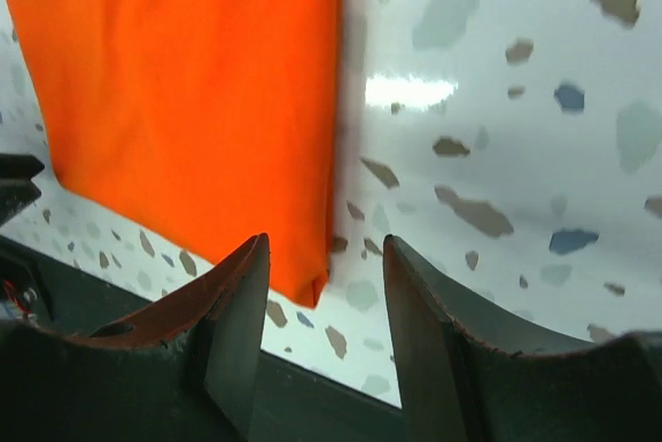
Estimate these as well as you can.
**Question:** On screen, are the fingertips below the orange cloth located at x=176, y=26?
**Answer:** Yes.

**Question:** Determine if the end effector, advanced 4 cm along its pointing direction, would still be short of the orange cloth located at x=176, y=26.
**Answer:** Yes.

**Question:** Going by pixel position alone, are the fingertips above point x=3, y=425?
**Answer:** Yes.

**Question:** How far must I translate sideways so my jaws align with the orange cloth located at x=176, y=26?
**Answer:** 6 cm to the left.

